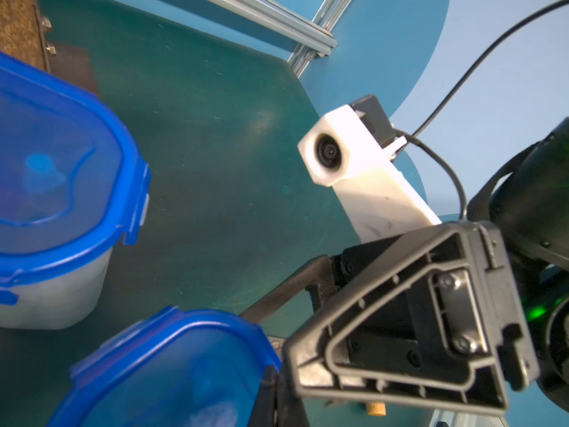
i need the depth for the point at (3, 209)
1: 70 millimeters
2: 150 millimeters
1
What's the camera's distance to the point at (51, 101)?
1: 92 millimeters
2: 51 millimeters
1
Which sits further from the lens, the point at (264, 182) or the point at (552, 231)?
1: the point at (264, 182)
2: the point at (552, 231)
1
